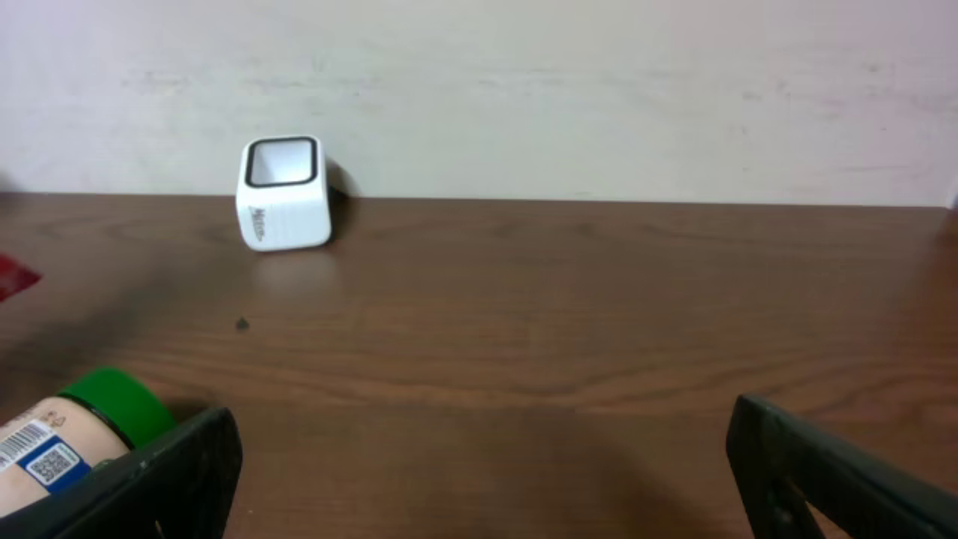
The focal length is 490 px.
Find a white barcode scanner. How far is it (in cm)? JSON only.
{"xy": [280, 192], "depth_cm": 46.9}
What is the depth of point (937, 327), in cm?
38.2
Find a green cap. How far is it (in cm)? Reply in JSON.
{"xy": [121, 402], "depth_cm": 24.1}
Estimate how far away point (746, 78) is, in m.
0.505
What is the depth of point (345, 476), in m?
0.275
